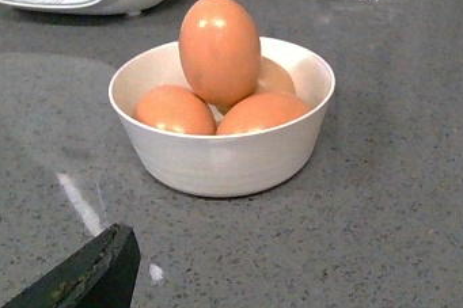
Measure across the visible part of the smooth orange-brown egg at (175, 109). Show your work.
True span ≈ 3.8 cm
Edge pixels: (135, 109), (209, 109)
Span in the image = 209 - 135 = 74 px
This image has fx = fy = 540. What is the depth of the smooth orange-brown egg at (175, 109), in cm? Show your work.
Distance from the camera = focal length * true span / span in the image = 540 * 3.8 / 74 = 27.7 cm
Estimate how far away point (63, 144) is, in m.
0.318
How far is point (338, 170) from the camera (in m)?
0.302
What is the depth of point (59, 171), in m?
0.295
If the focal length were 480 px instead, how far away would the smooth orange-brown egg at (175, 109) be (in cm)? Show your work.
Distance from the camera = focal length * true span / span in the image = 480 * 3.8 / 74 = 24.6 cm
